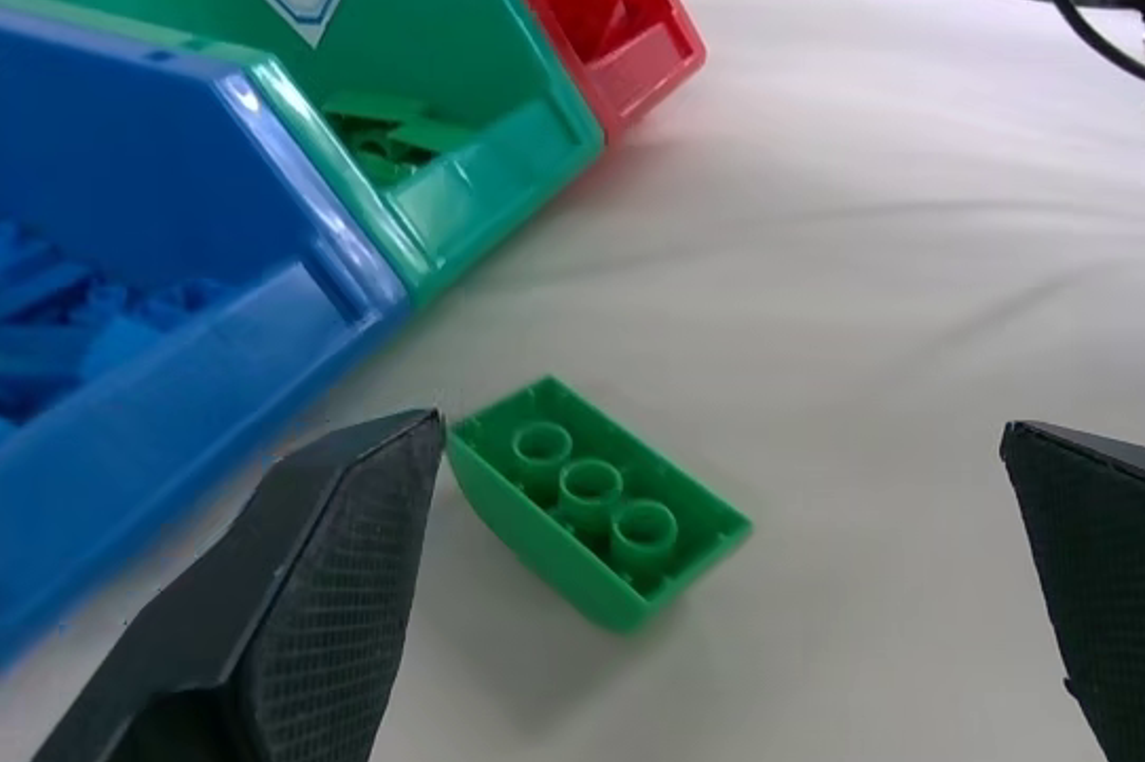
How wide does the green block at pixel <586, 503> measure? Answer: 3.5 cm.
